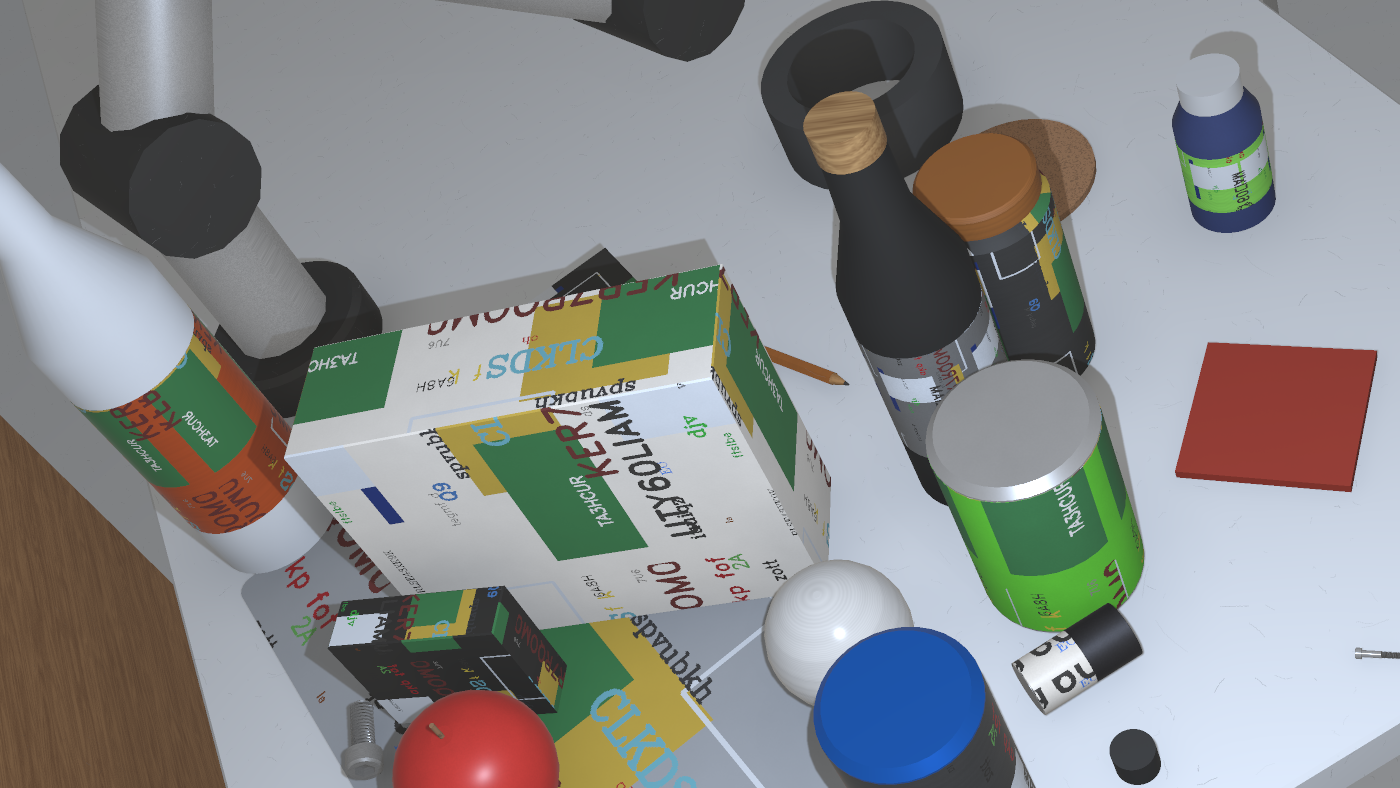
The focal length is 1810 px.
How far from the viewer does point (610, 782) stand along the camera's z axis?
84.0cm

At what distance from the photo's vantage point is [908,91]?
1.00 metres

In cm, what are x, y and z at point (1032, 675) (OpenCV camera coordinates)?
(14.2, 12.0, 76.9)

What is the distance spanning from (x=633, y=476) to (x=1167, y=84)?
0.41 m

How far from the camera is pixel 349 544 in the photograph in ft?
3.28

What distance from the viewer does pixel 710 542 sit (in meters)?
0.84

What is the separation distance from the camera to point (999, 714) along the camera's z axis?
26.95 inches

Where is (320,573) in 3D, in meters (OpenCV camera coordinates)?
(-0.209, 0.099, 0.993)

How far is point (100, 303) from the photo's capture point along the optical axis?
871 millimetres

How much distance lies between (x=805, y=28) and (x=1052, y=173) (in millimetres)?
182

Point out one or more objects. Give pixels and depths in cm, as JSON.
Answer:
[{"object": "ball", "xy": [827, 620], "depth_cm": 77.5}, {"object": "tile", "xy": [1278, 416], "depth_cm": 83.3}]

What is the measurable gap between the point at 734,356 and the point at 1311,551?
0.27m

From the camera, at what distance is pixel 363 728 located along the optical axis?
0.90 m

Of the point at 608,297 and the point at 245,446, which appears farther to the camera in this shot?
the point at 245,446

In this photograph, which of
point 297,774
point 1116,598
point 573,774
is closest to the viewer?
point 1116,598

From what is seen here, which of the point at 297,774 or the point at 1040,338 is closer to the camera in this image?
the point at 1040,338

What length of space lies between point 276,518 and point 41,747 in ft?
2.29

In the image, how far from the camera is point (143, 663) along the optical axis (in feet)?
6.25
